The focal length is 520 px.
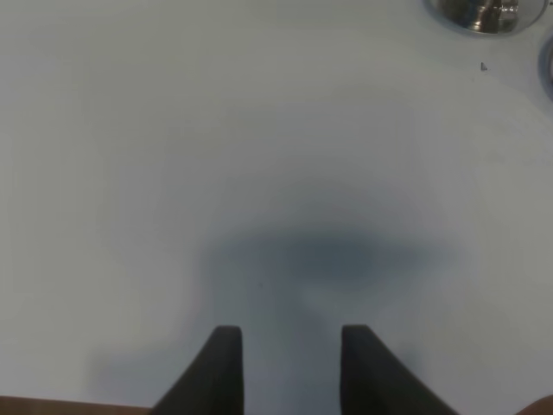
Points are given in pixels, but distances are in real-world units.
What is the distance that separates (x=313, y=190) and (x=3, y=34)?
11.95 inches

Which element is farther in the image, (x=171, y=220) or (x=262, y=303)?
(x=171, y=220)

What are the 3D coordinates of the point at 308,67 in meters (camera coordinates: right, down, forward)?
(0.021, -0.115, 0.421)

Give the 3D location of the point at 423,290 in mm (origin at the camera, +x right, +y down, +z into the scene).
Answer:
(91, 51, 338)

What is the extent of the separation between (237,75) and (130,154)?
0.344 ft

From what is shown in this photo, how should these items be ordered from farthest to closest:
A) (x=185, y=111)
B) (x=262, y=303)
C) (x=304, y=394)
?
(x=185, y=111)
(x=262, y=303)
(x=304, y=394)

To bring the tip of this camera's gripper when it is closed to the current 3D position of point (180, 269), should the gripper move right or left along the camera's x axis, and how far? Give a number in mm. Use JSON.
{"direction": "left", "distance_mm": 71}

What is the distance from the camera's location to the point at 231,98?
1.350 ft

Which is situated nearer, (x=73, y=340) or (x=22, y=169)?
(x=73, y=340)

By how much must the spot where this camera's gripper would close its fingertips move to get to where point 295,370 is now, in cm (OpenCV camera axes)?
(0.6, 6.7, 19.7)

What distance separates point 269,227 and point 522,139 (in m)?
0.195

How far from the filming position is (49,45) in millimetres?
443

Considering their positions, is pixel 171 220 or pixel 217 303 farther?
pixel 171 220

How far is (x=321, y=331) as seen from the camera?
0.330 metres

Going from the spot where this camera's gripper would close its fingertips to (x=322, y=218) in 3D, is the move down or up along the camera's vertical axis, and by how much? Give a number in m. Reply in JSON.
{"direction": "up", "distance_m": 0.025}

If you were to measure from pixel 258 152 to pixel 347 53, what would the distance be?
0.378 feet

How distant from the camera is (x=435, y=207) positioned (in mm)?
363

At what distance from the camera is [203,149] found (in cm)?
39.3

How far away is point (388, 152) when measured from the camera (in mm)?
383

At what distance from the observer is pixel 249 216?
0.367 metres

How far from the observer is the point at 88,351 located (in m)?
0.333

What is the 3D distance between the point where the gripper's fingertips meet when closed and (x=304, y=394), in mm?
208

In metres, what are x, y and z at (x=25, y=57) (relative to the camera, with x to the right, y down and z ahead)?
(-0.212, -0.127, 0.439)

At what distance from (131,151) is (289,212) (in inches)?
5.12

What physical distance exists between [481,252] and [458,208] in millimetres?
34

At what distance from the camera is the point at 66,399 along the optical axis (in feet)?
1.053

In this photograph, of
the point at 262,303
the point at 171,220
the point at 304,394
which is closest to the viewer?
the point at 304,394
